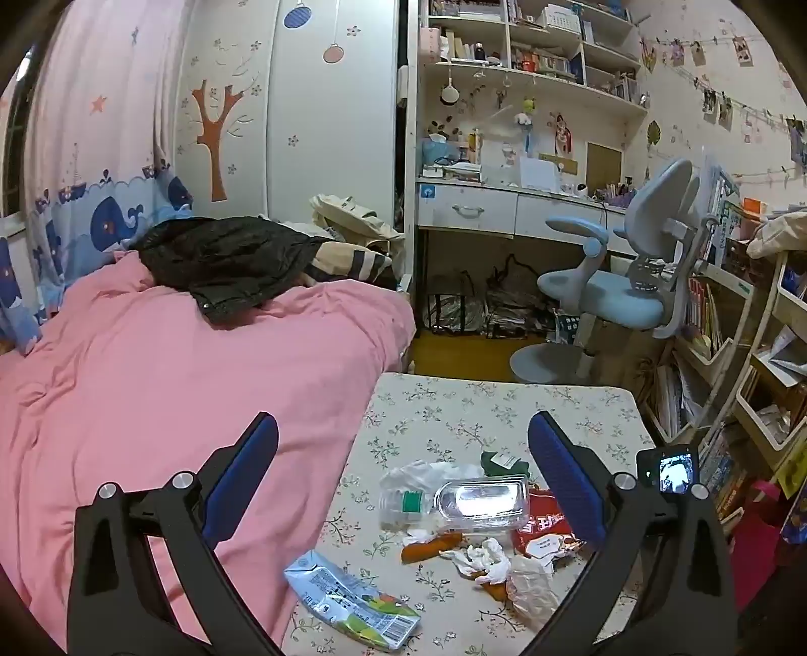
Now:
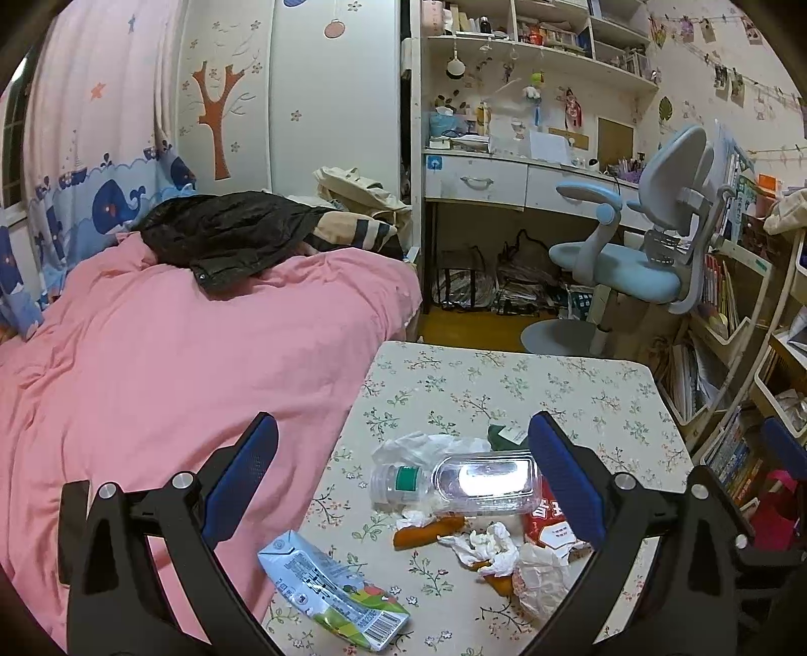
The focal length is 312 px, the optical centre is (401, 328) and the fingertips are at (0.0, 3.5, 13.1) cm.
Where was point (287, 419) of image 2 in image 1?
[297, 450]
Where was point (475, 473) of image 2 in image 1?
[470, 496]
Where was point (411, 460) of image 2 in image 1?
[414, 485]
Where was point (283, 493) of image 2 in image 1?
[300, 517]
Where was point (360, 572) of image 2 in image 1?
[373, 584]
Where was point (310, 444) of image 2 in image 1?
[321, 473]
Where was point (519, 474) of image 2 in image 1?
[509, 495]
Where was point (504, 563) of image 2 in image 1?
[497, 572]
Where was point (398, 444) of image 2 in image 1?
[403, 472]
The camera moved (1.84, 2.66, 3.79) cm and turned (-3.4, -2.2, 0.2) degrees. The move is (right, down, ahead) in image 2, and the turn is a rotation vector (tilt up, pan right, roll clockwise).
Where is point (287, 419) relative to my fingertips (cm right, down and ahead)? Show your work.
Match in image 1: (297, 450)
Lens distortion: small
Without the rotation = (297, 450) rotated by (3.4, 2.2, -0.2) degrees = (313, 428)
Shift in x = 313 − 287 = 26 px
Pixels from centre = 313 − 401 = -88 px
Depth = (focal length × move right − pixels from centre × move ahead) / shift = (312 × 1.84 − (-88) × 3.79) / 26 = (574.08 − (-333.52)) / 26 = 907.6 / 26 = 34.9 cm
Right of the camera ≈ -13.9 cm
Down from the camera ≈ 11.1 cm
From the fingertips = (right, down, depth) − fingertips = (-13.9, 11.1, 34.9) − (0.0, 3.5, 13.1) = (-13.9, 7.6, 21.8) cm
Would the fingertips close on that exact spot? no
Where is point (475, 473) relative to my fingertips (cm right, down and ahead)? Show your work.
Match in image 1: (470, 496)
Lens distortion: too large to triangulate
Estimated depth ≈ 25.0 cm
Right of the camera ≈ 6.5 cm
Down from the camera ≈ 12.9 cm
From the fingertips = (right, down, depth) − fingertips = (6.5, 12.9, 25.0) − (0.0, 3.5, 13.1) = (6.5, 9.4, 11.9) cm
Would the fingertips close on that exact spot? no
